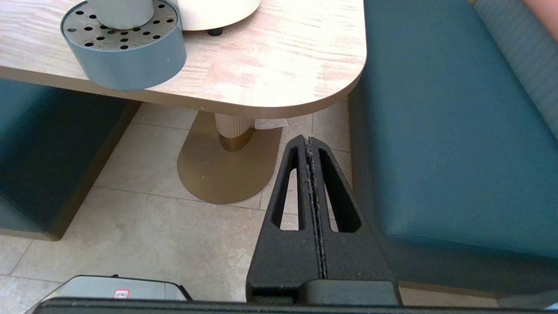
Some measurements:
- Point to the table, then give the depth in m. If something is missing from the image, reply "N/A".
- <283, 73>, 0.348 m
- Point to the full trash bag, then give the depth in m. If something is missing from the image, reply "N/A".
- N/A
